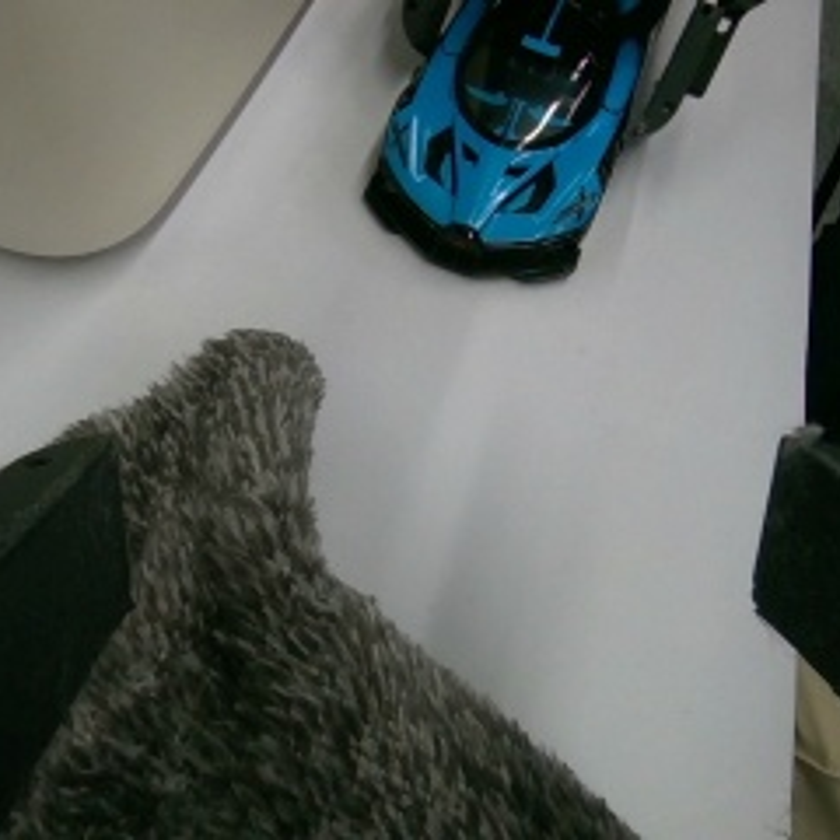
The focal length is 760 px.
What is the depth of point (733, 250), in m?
0.242
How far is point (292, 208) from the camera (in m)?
0.232
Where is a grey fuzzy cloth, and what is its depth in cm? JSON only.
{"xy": [267, 722], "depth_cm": 9.9}
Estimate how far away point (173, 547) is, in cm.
11.8
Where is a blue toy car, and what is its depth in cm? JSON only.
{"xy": [502, 148], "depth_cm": 22.0}
